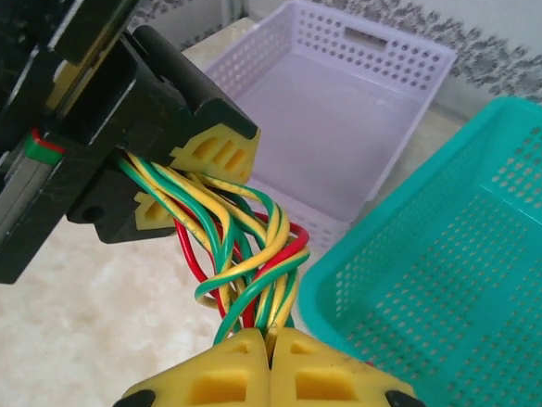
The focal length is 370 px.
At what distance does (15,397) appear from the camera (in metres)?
0.308

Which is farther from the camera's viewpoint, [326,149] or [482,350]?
[326,149]

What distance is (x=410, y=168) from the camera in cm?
48.0

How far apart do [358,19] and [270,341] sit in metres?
0.540

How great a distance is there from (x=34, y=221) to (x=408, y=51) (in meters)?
0.533

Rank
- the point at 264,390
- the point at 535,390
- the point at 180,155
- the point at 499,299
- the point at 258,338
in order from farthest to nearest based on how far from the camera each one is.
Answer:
the point at 499,299 → the point at 535,390 → the point at 180,155 → the point at 258,338 → the point at 264,390

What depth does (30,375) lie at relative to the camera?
0.319m

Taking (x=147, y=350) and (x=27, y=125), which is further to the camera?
(x=147, y=350)

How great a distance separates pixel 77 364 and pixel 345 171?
0.355m

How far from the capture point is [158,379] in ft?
0.219

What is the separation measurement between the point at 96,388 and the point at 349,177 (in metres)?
0.348

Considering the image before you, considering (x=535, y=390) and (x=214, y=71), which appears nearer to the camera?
(x=535, y=390)

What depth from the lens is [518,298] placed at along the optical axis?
14.44 inches

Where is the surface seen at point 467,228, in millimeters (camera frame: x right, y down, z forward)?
(225, 29, 415)

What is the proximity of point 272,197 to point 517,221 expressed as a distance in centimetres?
29.9

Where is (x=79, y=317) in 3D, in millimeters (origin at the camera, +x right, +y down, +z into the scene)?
(-187, 111, 350)

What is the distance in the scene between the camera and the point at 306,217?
1.099 feet

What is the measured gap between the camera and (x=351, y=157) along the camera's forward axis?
474 millimetres

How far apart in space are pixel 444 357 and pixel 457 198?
0.191m

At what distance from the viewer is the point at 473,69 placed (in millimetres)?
505

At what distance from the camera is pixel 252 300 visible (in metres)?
0.096

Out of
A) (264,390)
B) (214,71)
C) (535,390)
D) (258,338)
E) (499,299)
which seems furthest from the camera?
(214,71)

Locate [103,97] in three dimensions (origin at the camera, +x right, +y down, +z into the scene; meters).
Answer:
(-0.039, -0.024, 0.084)
